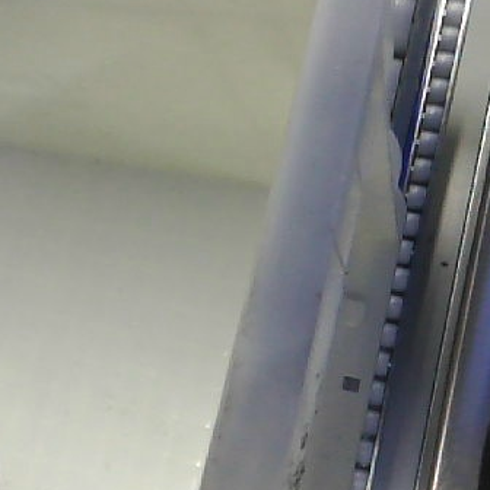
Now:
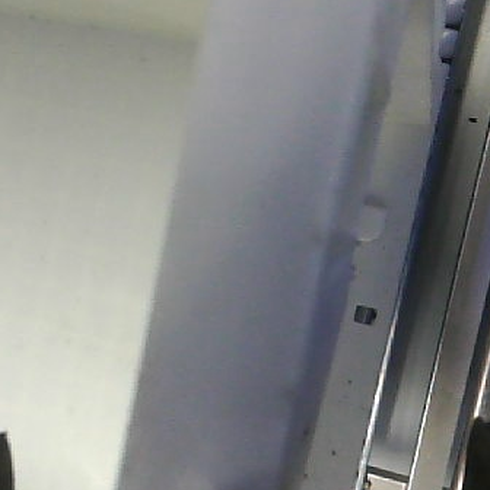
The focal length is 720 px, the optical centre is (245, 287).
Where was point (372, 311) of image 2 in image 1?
[356, 381]
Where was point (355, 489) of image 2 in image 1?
moved
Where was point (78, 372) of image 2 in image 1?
[115, 434]
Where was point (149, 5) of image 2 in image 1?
[192, 151]
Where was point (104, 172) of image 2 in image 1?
[145, 274]
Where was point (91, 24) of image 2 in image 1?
[141, 164]
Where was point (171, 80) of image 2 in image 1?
[201, 206]
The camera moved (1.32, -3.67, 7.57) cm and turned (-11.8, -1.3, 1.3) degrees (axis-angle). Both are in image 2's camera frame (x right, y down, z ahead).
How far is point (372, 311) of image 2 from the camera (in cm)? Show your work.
In image 1: (356, 381)
Lens distortion: small
With the camera's turn undone = (356, 381) rotated by (11.8, 1.3, -1.3) degrees = (373, 229)
Shift in y = 229 - 311 = -82 px
Pixels from centre = 229 - 287 = -58 px
Depth = (focal length * move down - pixels from centre * move ahead) / shift = (720 * (-3.67) - (-58) * 7.57) / (-82) = (-2642.4 - (-439.06)) / (-82) = -2203.34 / (-82) = 26.9 cm
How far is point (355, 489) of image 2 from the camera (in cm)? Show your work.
In image 1: it moved, so can't triangulate
Depth by eye: about 28.1 cm
